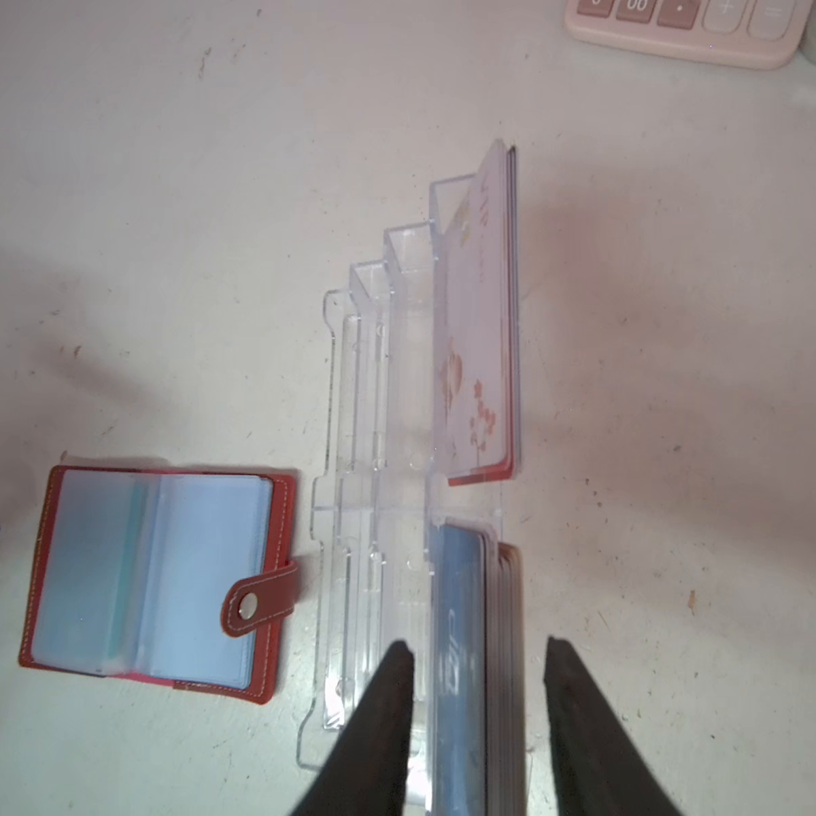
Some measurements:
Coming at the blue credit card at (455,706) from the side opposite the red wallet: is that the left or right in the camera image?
right
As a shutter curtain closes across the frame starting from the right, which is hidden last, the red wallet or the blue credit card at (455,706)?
the red wallet
